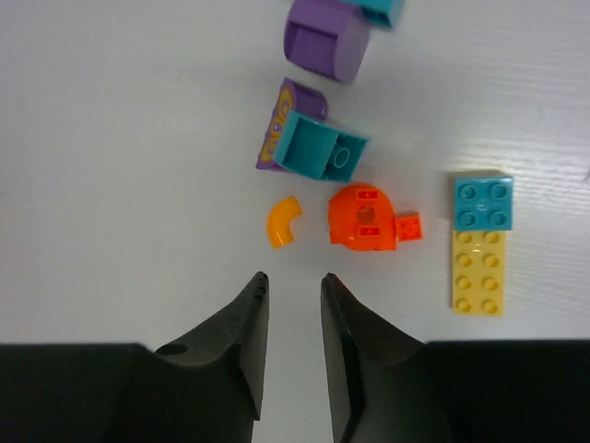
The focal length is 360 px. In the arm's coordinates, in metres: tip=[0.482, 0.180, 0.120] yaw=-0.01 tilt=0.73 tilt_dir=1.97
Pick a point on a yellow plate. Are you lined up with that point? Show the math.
Yellow plate: at (478, 270)
Where the gripper would land if lowered straight down: (347, 232)
Gap right in the picture ≈ 0.085 m
Gap up in the picture ≈ -0.023 m
Picture right, in the arm's axes = (cos(yaw), sin(yaw)) = (cos(-0.01), sin(-0.01)) = (1.000, -0.010)
Picture up, in the arm's axes = (-sin(yaw), cos(yaw)) = (0.010, 1.000)
Move = gap right × picture right + gap up × picture up = 0.085 × (1.000, -0.010) + (-0.023) × (0.010, 1.000) = (0.085, -0.024) m
Target = tip + move = (0.482, 0.180) + (0.085, -0.024) = (0.567, 0.156) m
Length of the move = √(0.085² + (-0.024)²) = 0.088 m
Lined up (within 0.02 m)? 0.088 ≥ 0.02, so no
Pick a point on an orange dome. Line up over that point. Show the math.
Orange dome: at (362, 218)
Where the gripper would land if lowered straight down: (347, 232)
Gap right in the picture ≈ 0.010 m
Gap up in the picture ≈ 0.010 m
Picture right, in the arm's axes = (cos(yaw), sin(yaw)) = (cos(-0.01), sin(-0.01)) = (1.000, -0.010)
Picture up, in the arm's axes = (-sin(yaw), cos(yaw)) = (0.010, 1.000)
Move = gap right × picture right + gap up × picture up = 0.010 × (1.000, -0.010) + 0.010 × (0.010, 1.000) = (0.010, 0.010) m
Target = tip + move = (0.482, 0.180) + (0.010, 0.010) = (0.492, 0.190) m
Length of the move = √(0.010² + 0.010²) = 0.014 m
Lined up before the move (within 0.02 m)? 0.014 < 0.02, so yes
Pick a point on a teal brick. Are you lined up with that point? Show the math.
Teal brick: at (318, 151)
Where the gripper would land if lowered straight down: (347, 232)
Gap right in the picture ≈ -0.012 m
Gap up in the picture ≈ 0.053 m
Picture right, in the arm's axes = (cos(yaw), sin(yaw)) = (cos(-0.01), sin(-0.01)) = (1.000, -0.010)
Picture up, in the arm's axes = (-sin(yaw), cos(yaw)) = (0.010, 1.000)
Move = gap right × picture right + gap up × picture up = -0.012 × (1.000, -0.010) + 0.053 × (0.010, 1.000) = (-0.011, 0.053) m
Target = tip + move = (0.482, 0.180) + (-0.011, 0.053) = (0.471, 0.233) m
Length of the move = √((-0.011)² + 0.053²) = 0.054 m
Lined up (within 0.02 m)? 0.054 ≥ 0.02, so no
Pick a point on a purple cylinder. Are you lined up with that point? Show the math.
Purple cylinder: at (324, 41)
Where the gripper would land if lowered straight down: (347, 232)
Gap right in the picture ≈ -0.008 m
Gap up in the picture ≈ 0.113 m
Picture right, in the arm's axes = (cos(yaw), sin(yaw)) = (cos(-0.01), sin(-0.01)) = (1.000, -0.010)
Picture up, in the arm's axes = (-sin(yaw), cos(yaw)) = (0.010, 1.000)
Move = gap right × picture right + gap up × picture up = -0.008 × (1.000, -0.010) + 0.113 × (0.010, 1.000) = (-0.007, 0.113) m
Target = tip + move = (0.482, 0.180) + (-0.007, 0.113) = (0.475, 0.293) m
Length of the move = √((-0.007)² + 0.113²) = 0.113 m
Lined up (within 0.02 m)? 0.113 ≥ 0.02, so no
